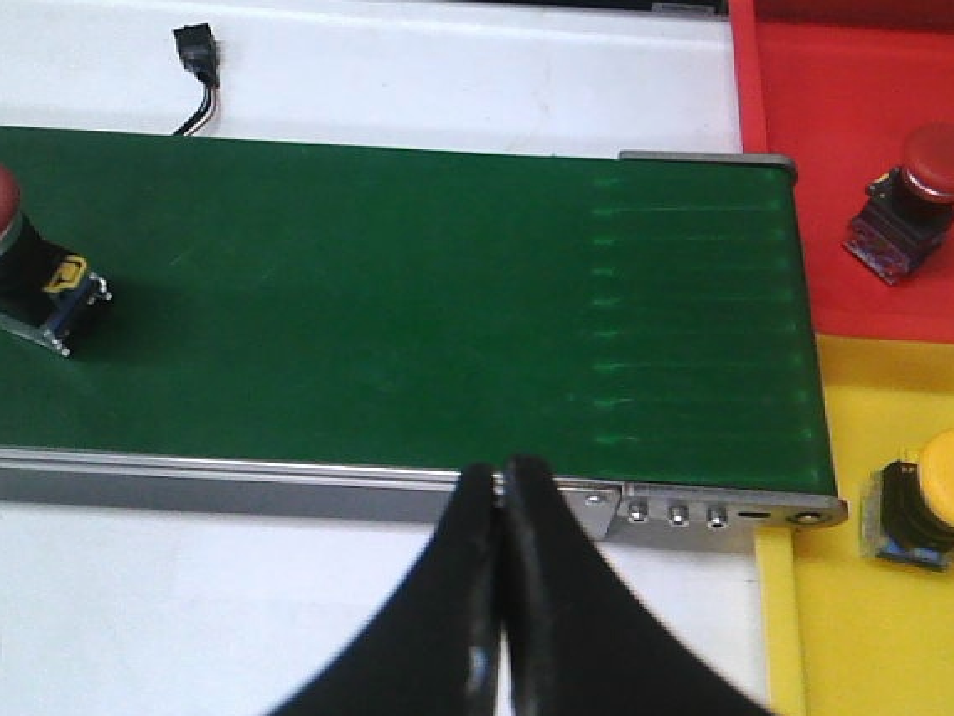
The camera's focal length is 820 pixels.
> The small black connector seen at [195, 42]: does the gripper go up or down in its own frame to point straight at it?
up
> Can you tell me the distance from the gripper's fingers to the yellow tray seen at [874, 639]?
279 mm
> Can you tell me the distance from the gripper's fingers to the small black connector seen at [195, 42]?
442 mm
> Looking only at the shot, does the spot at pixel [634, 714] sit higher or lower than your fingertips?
lower
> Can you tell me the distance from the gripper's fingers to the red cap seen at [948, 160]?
317 mm
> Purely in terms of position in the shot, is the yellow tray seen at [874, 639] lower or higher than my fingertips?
lower
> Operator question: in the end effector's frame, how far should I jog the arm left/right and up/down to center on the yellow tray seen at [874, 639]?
right by 145 mm, down by 171 mm
